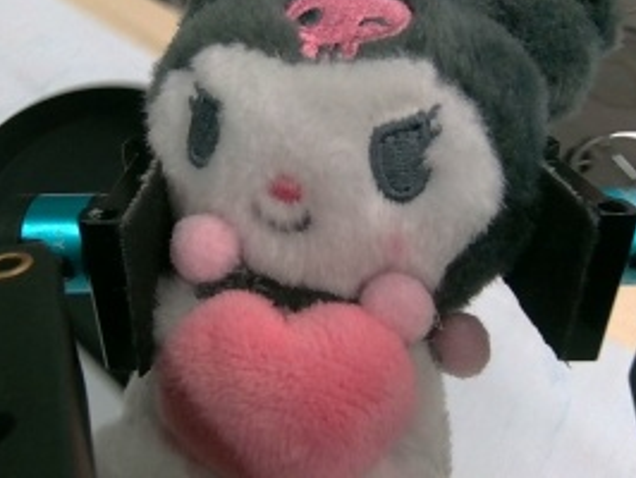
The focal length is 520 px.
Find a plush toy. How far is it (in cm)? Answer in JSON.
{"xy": [374, 68], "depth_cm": 8.0}
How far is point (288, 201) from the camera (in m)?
0.082
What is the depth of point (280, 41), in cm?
8.3
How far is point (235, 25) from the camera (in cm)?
8.5
